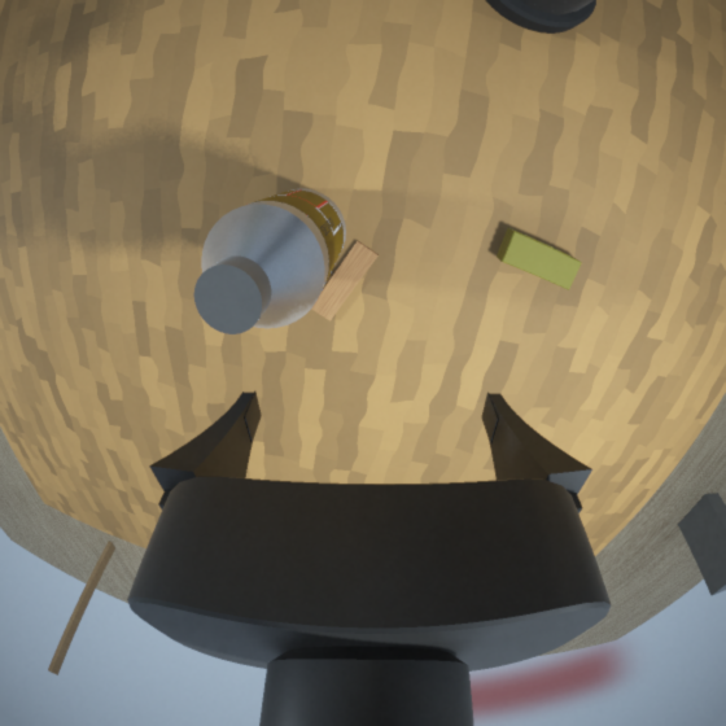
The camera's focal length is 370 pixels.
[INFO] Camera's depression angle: 59 deg
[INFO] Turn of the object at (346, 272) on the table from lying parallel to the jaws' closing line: 55 deg
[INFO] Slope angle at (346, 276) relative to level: 0 deg
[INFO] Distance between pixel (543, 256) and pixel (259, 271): 20 centimeters
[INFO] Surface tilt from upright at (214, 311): 90 deg
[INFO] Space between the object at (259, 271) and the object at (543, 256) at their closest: 11 centimeters
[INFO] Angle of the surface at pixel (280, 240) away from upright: 36 deg
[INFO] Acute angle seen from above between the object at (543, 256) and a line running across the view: 16 deg
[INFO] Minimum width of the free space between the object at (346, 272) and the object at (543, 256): 9 centimeters
